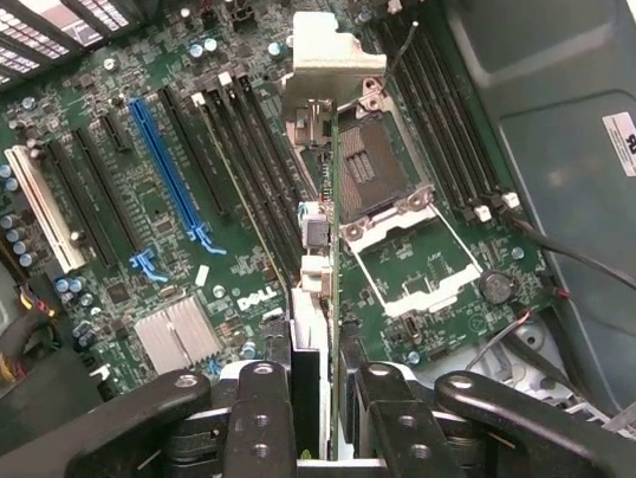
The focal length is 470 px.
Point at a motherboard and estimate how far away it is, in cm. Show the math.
Position in the image: (161, 165)
Edges: (56, 294), (478, 102)
Apparent span = √((478 - 56)² + (294 - 102)²) = 464 px
Physical span ≈ 30.8 cm
Depth = focal length · physical span / apparent span = 470 · 30.8 / 464 = 31.2 cm
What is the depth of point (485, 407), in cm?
9.5
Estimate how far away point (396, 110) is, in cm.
30.8
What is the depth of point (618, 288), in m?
0.255
